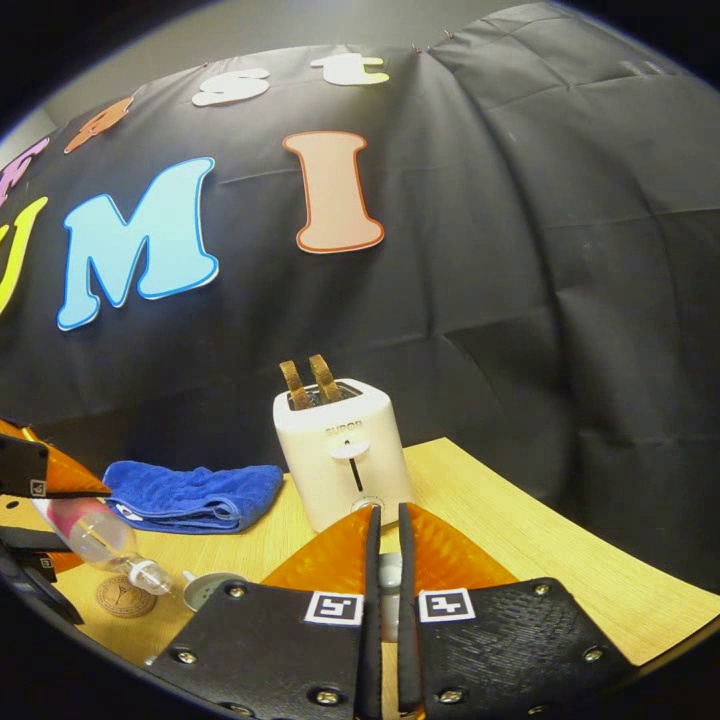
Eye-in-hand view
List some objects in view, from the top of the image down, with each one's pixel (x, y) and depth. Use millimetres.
1. colorful letter cutout: [338, 220]; 507 mm
2. white toaster: [343, 456]; 283 mm
3. blue towel: [201, 500]; 346 mm

